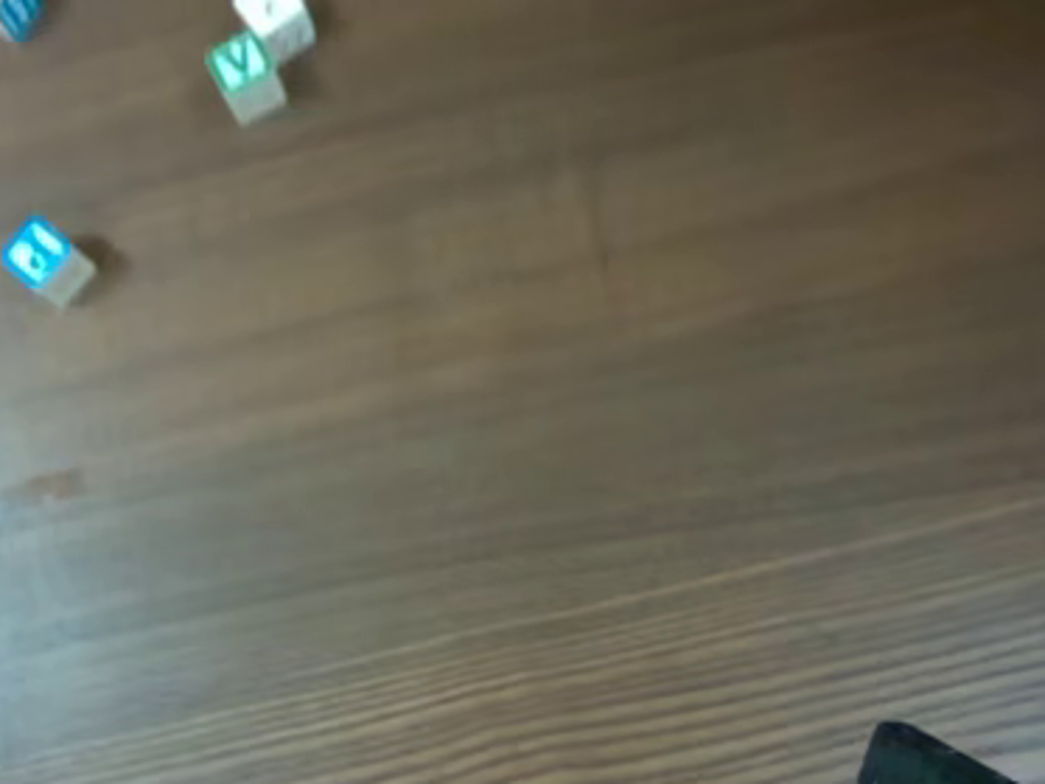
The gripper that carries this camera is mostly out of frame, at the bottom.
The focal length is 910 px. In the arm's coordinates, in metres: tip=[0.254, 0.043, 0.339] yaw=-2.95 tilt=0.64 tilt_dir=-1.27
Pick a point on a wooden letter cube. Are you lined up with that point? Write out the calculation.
Wooden letter cube: at (46, 261)
Going straight down, the gripper lands at: (481, 655)
Offset right in the image: about -0.219 m
Offset up in the image: about 0.194 m
Image right, in the arm's axes = (cos(yaw), sin(yaw)) = (cos(-2.95), sin(-2.95)) = (-0.982, -0.190)
Image up, in the arm's axes = (-sin(yaw), cos(yaw)) = (0.190, -0.982)
Move = offset right * image right + offset up * image up = -0.219 * (-0.982, -0.190) + 0.194 * (0.190, -0.982) = (0.252, -0.149) m
Target = tip + move = (0.254, 0.043) + (0.252, -0.149) = (0.506, -0.106) m
Length of the move = sqrt(0.252^2 + (-0.149)^2) = 0.293 m
Lined up (within 0.02 m)? 0.293 >= 0.02, so no
